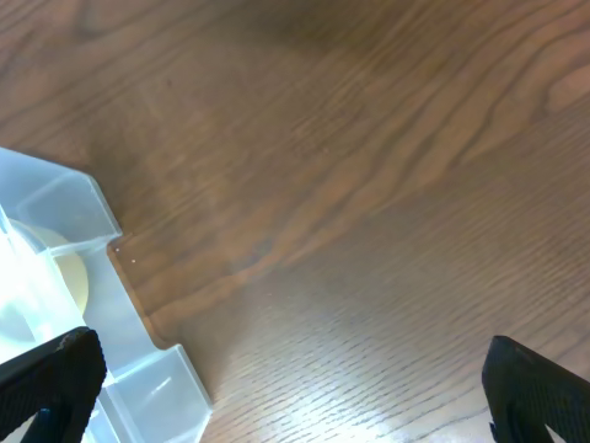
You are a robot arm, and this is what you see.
3D dist the spot at pixel (x=357, y=305) to the spot at pixel (x=76, y=375): 10 inches
the spot at pixel (x=28, y=113) distance from lens: 14 inches
the spot at pixel (x=76, y=375) camera depth: 3 inches
proximity winner the spot at pixel (x=457, y=37) vs the spot at pixel (x=47, y=27): The spot at pixel (x=457, y=37)
est. distance the spot at pixel (x=47, y=27) to the spot at pixel (x=28, y=113): 3 inches
